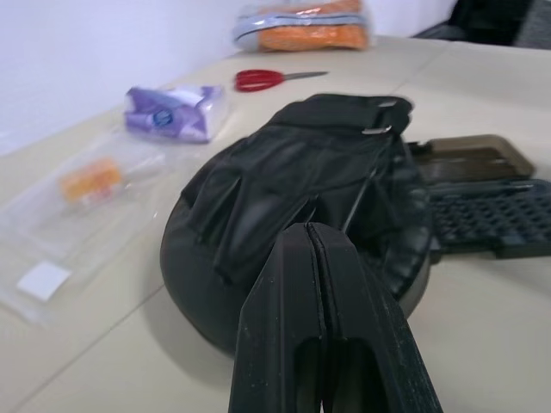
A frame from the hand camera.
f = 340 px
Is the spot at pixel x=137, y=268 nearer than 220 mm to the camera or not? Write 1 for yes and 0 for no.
0

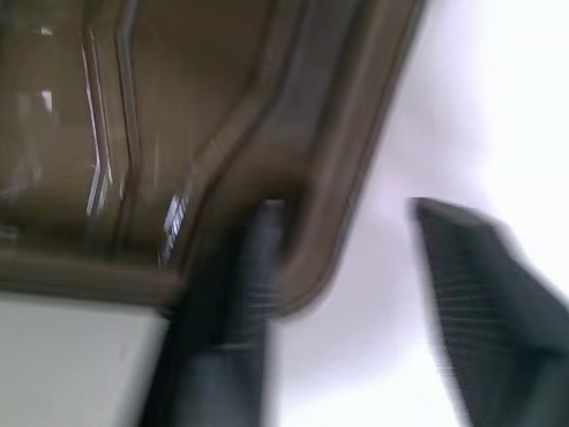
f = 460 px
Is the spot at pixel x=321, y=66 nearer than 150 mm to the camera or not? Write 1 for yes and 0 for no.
1

